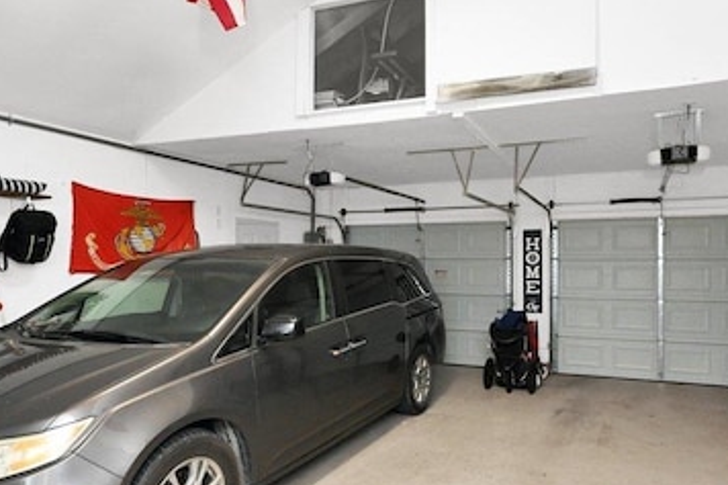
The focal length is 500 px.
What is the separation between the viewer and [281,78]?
4.43 meters

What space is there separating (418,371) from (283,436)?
1.91 meters

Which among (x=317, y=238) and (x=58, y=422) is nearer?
(x=58, y=422)

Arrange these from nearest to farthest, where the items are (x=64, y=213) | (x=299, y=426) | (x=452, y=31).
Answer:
(x=299, y=426) → (x=452, y=31) → (x=64, y=213)

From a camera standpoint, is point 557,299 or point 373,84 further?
point 557,299

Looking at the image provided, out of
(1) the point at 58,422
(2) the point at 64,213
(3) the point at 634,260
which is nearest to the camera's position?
(1) the point at 58,422

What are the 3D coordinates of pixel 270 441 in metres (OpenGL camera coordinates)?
(-0.47, -1.06, -2.68)

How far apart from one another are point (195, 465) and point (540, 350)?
5.09 m

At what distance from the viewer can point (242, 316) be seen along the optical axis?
2.68 metres

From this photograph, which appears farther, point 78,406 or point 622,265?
point 622,265

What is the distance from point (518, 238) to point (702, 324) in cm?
241

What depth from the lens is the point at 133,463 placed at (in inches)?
80.0

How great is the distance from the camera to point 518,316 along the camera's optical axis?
5.32 m

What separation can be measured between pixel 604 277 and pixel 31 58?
6.03m

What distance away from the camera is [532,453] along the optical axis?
11.5 feet

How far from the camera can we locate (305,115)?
4.28 meters

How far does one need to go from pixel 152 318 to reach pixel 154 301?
0.18 m

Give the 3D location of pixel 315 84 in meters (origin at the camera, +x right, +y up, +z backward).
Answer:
(-0.37, 1.31, -4.31)

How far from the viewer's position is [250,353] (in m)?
2.64

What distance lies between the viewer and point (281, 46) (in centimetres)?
444

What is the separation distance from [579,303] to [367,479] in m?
4.11

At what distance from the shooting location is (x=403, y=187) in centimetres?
724

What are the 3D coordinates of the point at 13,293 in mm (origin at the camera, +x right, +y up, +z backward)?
(-2766, -425, -4315)
